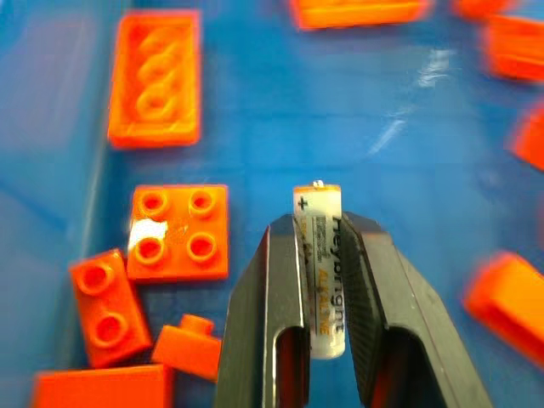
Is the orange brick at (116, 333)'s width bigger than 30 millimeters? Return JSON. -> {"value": false}
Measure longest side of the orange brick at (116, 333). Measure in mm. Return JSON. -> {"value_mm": 31}
